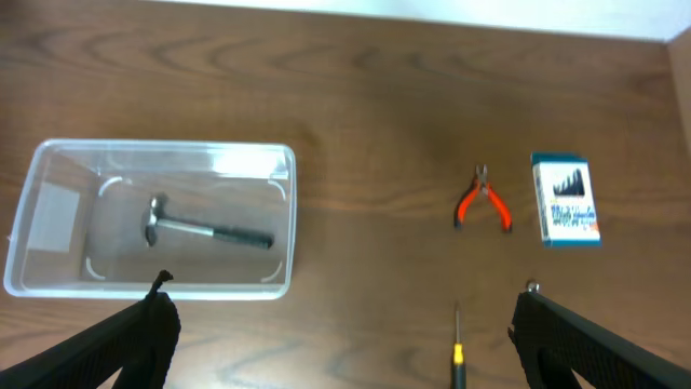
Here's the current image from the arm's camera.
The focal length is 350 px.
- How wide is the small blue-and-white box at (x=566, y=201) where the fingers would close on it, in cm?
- ~8.4 centimetres
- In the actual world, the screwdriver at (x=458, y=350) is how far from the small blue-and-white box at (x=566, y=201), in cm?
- ~27.1 centimetres
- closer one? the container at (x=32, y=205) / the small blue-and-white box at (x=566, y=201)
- the container
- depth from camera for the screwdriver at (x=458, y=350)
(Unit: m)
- ~0.468 metres
